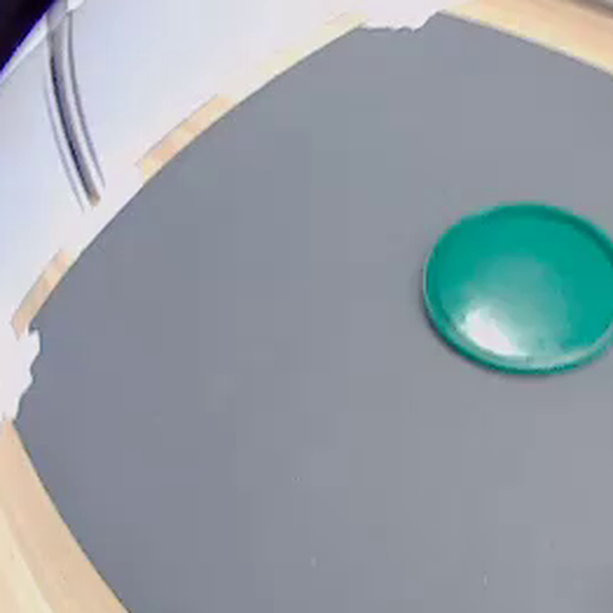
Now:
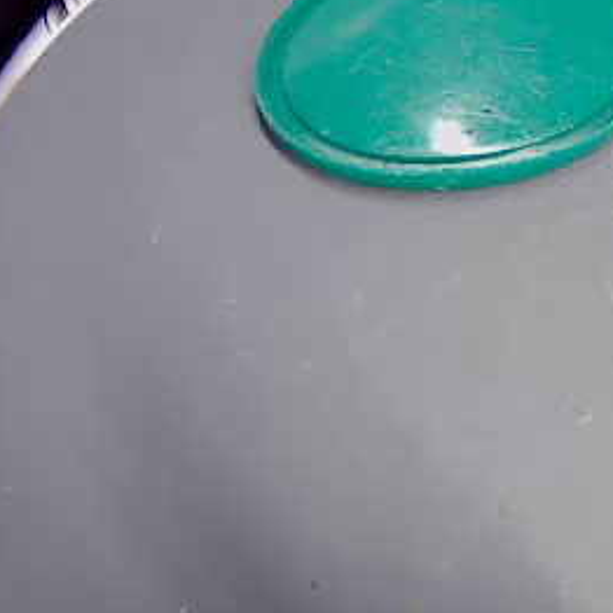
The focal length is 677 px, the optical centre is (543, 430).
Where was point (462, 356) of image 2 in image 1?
[588, 441]
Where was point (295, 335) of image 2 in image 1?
[514, 446]
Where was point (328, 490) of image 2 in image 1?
[550, 506]
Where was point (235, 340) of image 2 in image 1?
[483, 453]
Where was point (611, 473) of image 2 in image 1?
out of view
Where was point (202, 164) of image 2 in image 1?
[418, 369]
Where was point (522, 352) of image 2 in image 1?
[611, 434]
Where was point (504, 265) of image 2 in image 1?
[593, 401]
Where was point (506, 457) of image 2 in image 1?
out of view
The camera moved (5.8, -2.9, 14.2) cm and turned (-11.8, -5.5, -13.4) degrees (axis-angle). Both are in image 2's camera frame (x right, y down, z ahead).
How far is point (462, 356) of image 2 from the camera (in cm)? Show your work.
In image 1: (588, 441)
Lens distortion: small
Corrected for the turn = (588, 441) rotated by (11.8, 5.5, 13.4) degrees = (667, 319)
Disparity in x = 667 - 462 = 205 px
Pixels from centre = 667 - 543 = 124 px
Depth = (focal length × move right - pixels from centre × move ahead) / disparity = (677 × 5.8 - 124 × 14.2) / 205 = (3926.6 - 1760.8) / 205 = 2165.8 / 205 = 10.6 cm
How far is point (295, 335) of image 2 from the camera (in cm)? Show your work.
In image 1: (514, 446)
Lens distortion: too large to triangulate
Estimated depth ≈ 10.1 cm
